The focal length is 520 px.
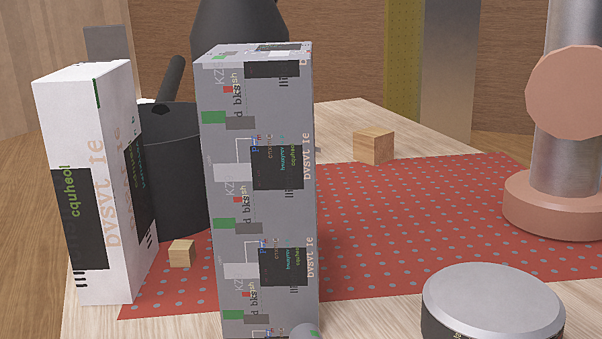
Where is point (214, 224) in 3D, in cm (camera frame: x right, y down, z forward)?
(-5.3, 3.4, 31.8)

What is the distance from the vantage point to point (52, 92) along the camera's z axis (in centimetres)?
33.3

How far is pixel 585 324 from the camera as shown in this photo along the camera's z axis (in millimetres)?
349

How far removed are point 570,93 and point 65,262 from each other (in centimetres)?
212.2

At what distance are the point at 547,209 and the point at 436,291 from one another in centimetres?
17.6

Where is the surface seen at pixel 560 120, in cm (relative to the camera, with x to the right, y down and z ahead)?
(21.3, -4.0, 42.6)

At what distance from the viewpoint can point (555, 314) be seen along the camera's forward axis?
305 millimetres

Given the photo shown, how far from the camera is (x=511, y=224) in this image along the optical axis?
1.600ft

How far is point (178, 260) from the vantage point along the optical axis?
1.426ft

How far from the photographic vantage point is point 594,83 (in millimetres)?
405

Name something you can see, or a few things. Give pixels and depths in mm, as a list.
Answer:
- block (182, 253): 432 mm
- cube (373, 145): 639 mm
- box (99, 177): 354 mm
- can (489, 305): 316 mm

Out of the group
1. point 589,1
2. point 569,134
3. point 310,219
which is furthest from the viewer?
point 569,134

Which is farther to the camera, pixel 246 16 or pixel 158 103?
pixel 158 103

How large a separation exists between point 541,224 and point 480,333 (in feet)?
0.649

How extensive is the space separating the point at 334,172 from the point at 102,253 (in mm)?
321

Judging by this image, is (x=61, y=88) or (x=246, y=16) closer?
(x=61, y=88)

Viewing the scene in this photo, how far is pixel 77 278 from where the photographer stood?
38.1cm

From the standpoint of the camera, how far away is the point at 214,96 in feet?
0.951
